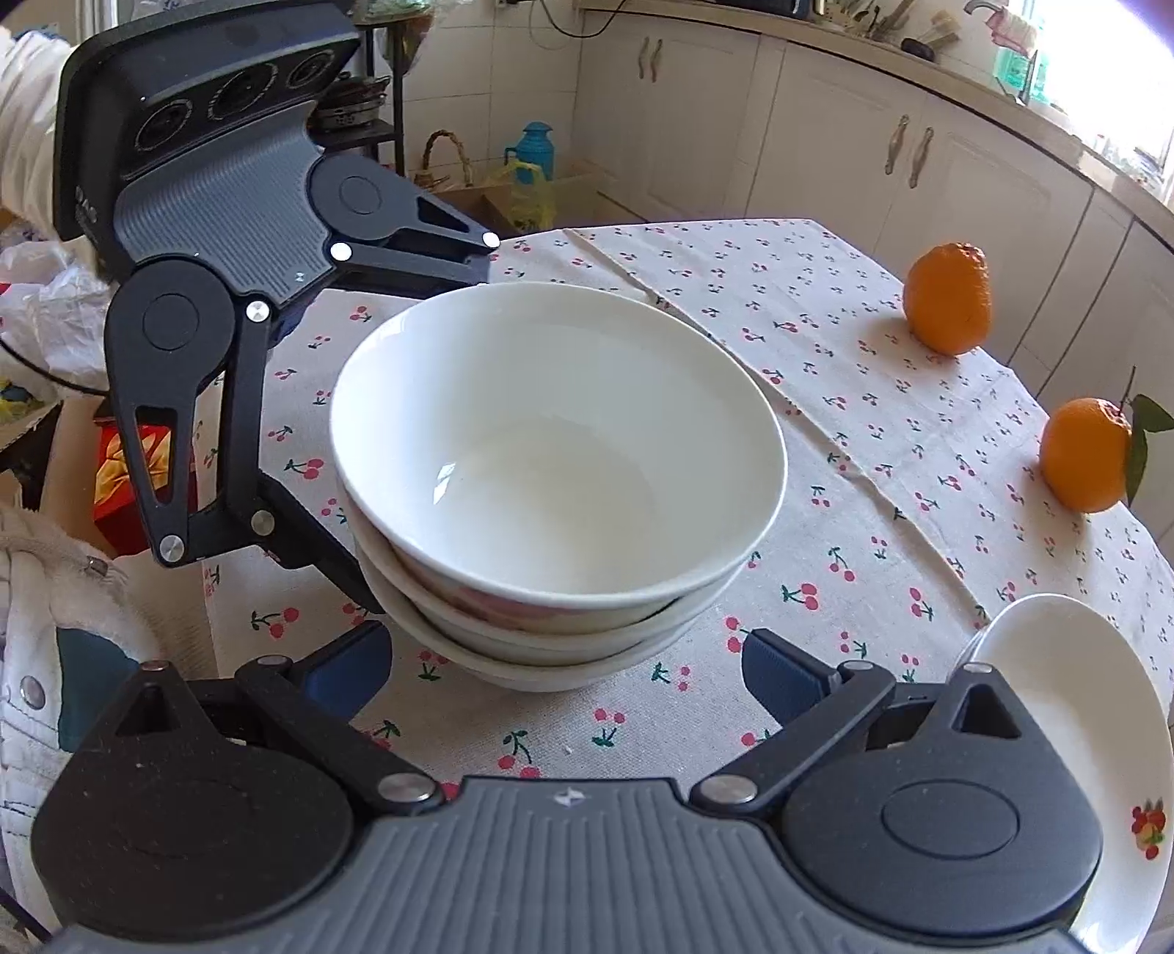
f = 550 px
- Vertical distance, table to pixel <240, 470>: 71 millimeters.
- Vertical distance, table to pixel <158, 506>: 77 millimeters.
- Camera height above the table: 175 millimeters.
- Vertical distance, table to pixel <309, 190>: 116 millimeters.
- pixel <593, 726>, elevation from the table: 0 millimeters.
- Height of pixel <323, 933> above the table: 127 millimeters.
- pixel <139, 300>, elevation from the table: 114 millimeters.
